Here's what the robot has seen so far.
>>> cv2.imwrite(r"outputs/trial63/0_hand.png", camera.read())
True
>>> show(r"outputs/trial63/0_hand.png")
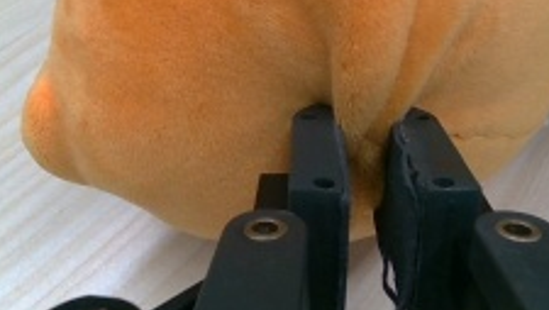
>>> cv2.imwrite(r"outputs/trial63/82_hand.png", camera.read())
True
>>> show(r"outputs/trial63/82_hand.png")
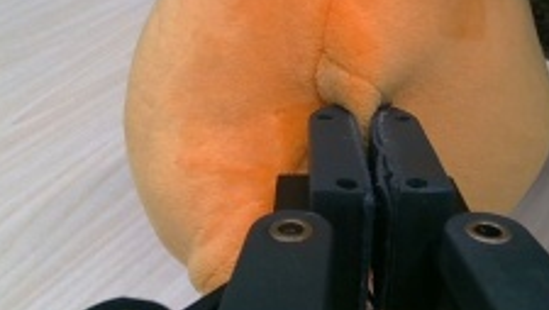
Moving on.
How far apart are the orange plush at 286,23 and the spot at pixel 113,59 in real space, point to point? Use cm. 24.1 centimeters
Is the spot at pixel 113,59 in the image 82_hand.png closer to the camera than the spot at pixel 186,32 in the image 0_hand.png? no
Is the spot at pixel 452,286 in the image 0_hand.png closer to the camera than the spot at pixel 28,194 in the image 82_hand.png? yes
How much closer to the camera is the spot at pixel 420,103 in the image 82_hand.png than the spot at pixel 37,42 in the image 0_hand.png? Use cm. 11.5 centimeters
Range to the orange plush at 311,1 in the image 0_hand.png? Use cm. 10.9 centimeters
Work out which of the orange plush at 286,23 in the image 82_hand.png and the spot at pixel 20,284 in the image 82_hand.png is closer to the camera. the orange plush at 286,23 in the image 82_hand.png
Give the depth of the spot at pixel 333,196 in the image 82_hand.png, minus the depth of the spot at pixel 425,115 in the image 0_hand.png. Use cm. -2.1 centimeters
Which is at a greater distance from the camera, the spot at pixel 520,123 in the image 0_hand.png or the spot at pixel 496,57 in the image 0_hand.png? the spot at pixel 520,123 in the image 0_hand.png
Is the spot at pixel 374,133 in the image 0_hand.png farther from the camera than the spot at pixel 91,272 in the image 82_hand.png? no
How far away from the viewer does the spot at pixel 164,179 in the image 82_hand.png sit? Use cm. 10.9 centimeters
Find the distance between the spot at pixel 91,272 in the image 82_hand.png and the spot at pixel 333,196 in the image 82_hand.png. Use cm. 16.6 centimeters
